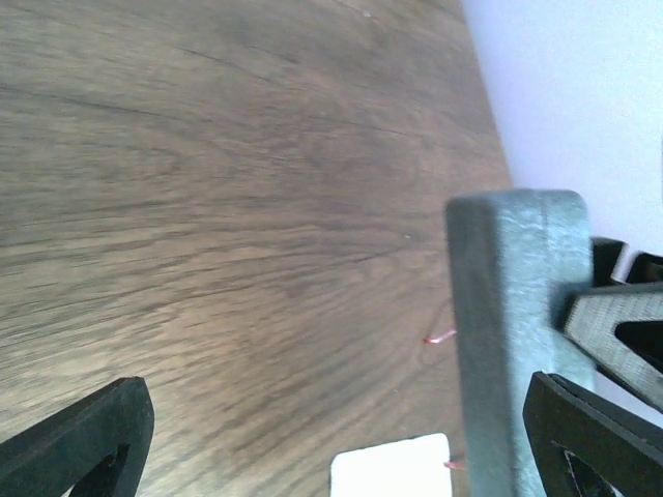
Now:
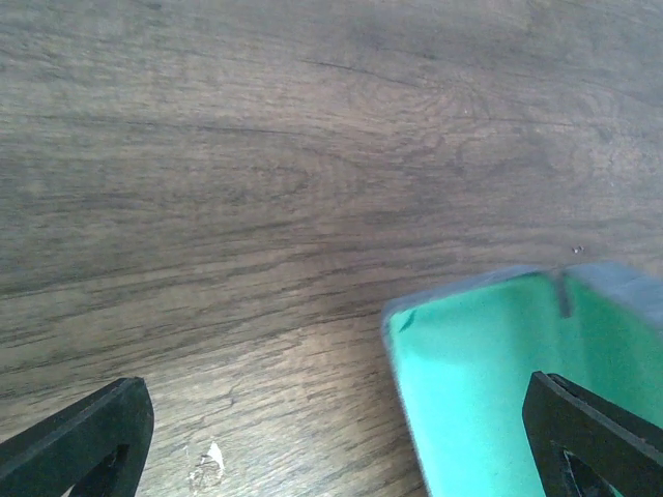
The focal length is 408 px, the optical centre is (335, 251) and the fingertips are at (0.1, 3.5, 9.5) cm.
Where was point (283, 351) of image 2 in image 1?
[161, 324]
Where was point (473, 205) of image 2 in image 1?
[329, 195]
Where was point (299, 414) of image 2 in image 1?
[180, 381]
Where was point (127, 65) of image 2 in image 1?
out of view
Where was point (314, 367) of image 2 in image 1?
[192, 337]
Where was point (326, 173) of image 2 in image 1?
[200, 157]
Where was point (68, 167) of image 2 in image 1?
out of view
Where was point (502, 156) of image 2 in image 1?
[352, 155]
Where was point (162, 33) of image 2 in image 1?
out of view
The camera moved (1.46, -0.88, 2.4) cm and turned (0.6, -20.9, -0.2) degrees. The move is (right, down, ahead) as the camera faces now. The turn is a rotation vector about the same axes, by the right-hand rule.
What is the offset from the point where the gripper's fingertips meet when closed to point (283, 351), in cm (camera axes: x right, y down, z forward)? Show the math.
Match in image 1: (161, 324)
Lens distortion: small
With the camera's turn undone = (161, 324) rotated by (-0.6, 20.9, 0.2) degrees = (319, 322)
Disparity in x = 319 - 283 = 36 px
Pixels from centre = 319 - 335 = -16 px
Depth = (focal length * move right - pixels from centre * move ahead) / disparity = (408 * 1.46 - (-16) * 2.4) / 36 = (595.68 - (-38.4)) / 36 = 634.08 / 36 = 17.6 cm
Right of the camera = (x - centre x) * depth / focal length = (283 - 335) * 17.6 / 408 = -2.2 cm
Down from the camera = (y - centre y) * depth / focal length = (351 - 251) * 17.6 / 408 = 4.3 cm
Offset = (right, down, depth) - fingertips = (-2.2, 4.3, 17.6) - (0.1, 3.5, 9.5) = (-2.3, 0.8, 8.1) cm
Between the fingers? no
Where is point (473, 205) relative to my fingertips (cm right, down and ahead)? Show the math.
Match in image 1: (329, 195)
Lens distortion: small, but the shift is too small to rely on once the turn is undone
Estimated depth ≈ 25.6 cm
Right of the camera = (x - centre x) * depth / focal length = (473 - 335) * 25.6 / 408 = 8.7 cm
Down from the camera = (y - centre y) * depth / focal length = (205 - 251) * 25.6 / 408 = -2.9 cm
Offset = (right, down, depth) - fingertips = (8.7, -2.9, 25.6) - (0.1, 3.5, 9.5) = (8.6, -6.4, 16.1) cm
Between the fingers? no
